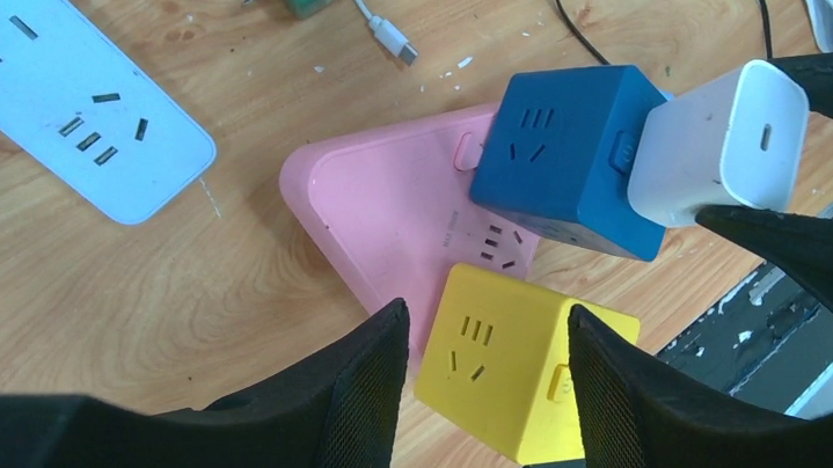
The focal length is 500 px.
If you pull the white adapter block located at x=78, y=105 toward the centre of the photo, on which side of it are you, right or left? Answer: right
If the robot kept only the right half of the image, would the blue socket cube located at x=562, y=144 still be visible? Answer: yes
If this photo were printed on thin paper and held up to a light, would the white adapter block located at x=78, y=105 look to the left or right of the pink adapter when seen from the front? Answer: left
If I push the blue socket cube located at x=562, y=144 from its right side, will it move away from the centre or toward the centre of the photo? Answer: toward the centre
